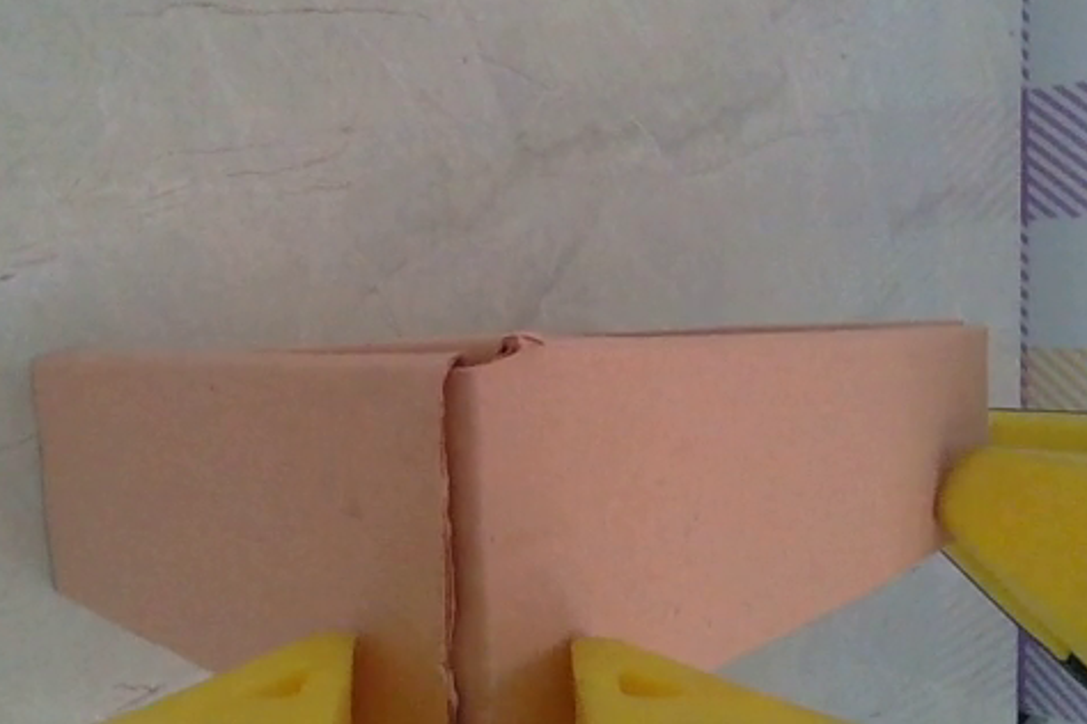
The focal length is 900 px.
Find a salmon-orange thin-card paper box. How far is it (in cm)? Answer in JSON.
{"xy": [473, 505], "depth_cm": 8.2}
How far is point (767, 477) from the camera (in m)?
0.12
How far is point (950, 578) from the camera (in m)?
0.48
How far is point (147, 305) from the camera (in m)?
0.16
